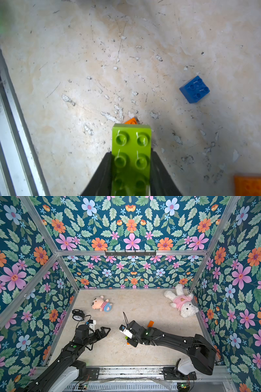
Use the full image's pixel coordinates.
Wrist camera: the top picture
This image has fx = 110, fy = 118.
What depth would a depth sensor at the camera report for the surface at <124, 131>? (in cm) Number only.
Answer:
8.4
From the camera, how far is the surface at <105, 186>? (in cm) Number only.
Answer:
6.8
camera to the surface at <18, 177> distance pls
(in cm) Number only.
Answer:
17.3
